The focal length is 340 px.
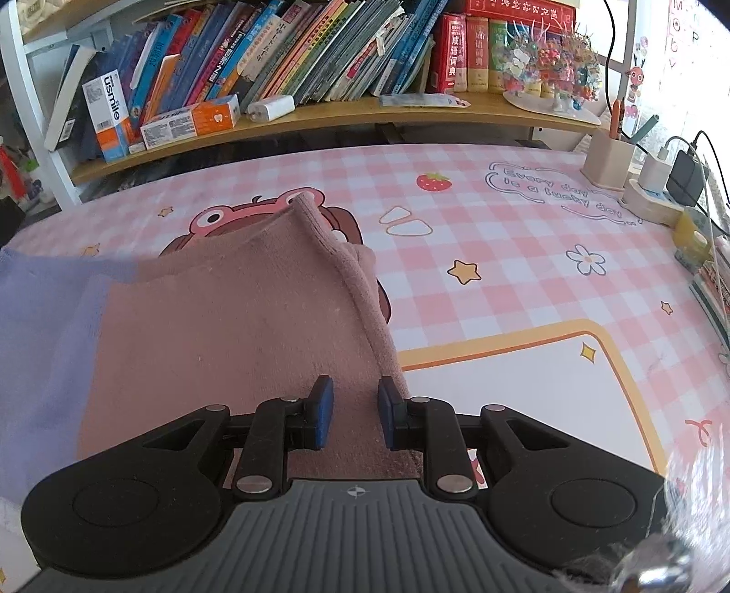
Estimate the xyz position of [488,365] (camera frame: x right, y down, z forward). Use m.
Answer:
(0.082, 0.036, 0.194)

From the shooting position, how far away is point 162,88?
1.233ft

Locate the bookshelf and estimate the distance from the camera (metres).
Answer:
(319, 109), 0.419 metres

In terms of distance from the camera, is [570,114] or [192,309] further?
[570,114]

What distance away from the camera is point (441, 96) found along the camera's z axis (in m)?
0.407

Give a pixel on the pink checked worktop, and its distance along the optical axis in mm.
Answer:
(524, 273), 243 mm

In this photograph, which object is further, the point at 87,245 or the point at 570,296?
the point at 87,245

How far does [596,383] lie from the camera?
0.577 ft

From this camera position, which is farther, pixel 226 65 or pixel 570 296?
pixel 226 65

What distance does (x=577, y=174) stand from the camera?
14.18 inches

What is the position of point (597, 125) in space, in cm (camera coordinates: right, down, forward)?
(40.3, -29.7, 40.0)

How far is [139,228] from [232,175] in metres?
0.130

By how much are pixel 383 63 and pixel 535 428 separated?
0.498m

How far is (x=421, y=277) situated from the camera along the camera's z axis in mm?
246

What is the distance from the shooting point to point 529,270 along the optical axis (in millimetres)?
246

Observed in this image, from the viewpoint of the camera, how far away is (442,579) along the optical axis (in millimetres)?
34

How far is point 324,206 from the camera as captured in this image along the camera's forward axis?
0.315 metres

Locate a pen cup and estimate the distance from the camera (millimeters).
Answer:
(609, 164), 313 millimeters

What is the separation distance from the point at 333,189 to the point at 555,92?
40.7 centimetres

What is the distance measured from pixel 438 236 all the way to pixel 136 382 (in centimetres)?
24.8
